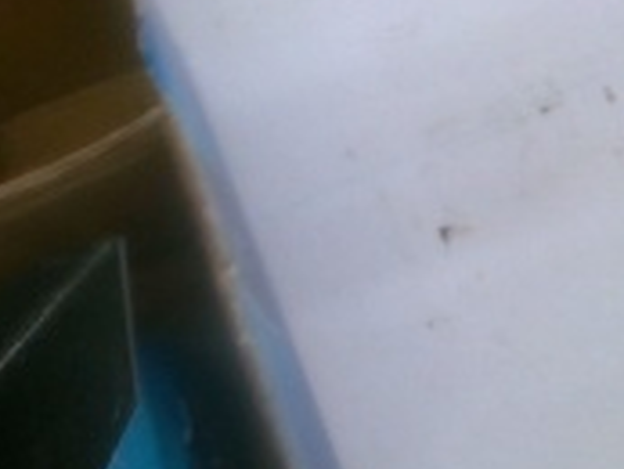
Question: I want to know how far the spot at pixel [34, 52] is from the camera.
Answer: Around 32.5 centimeters.

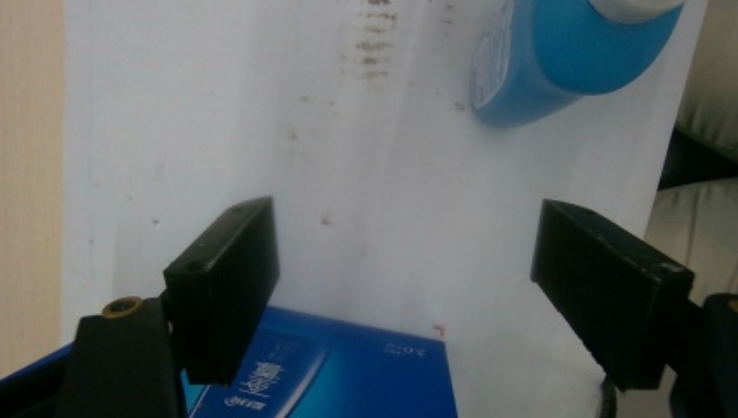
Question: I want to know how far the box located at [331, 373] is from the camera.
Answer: Around 25.4 centimeters.

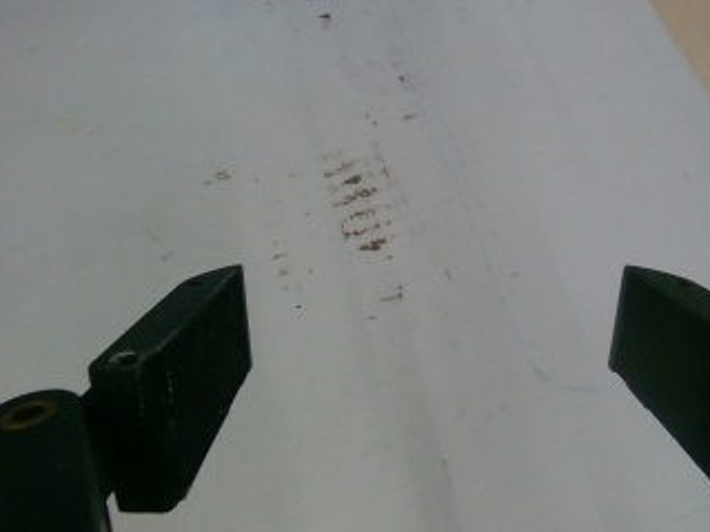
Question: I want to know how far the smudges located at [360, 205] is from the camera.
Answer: Around 29.6 centimeters.

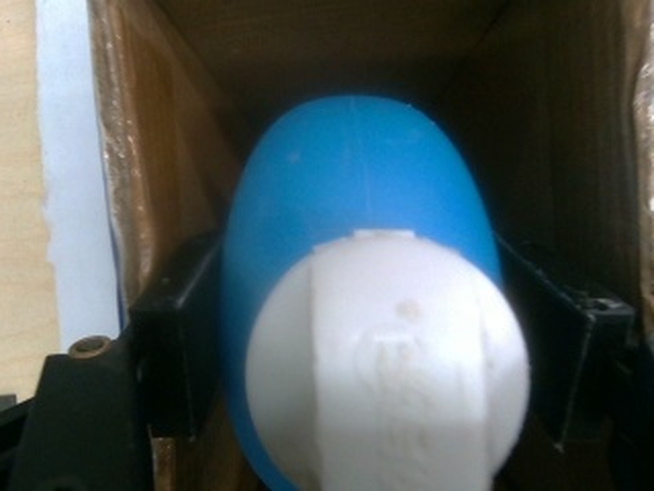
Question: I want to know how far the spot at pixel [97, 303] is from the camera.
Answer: Around 24.9 centimeters.

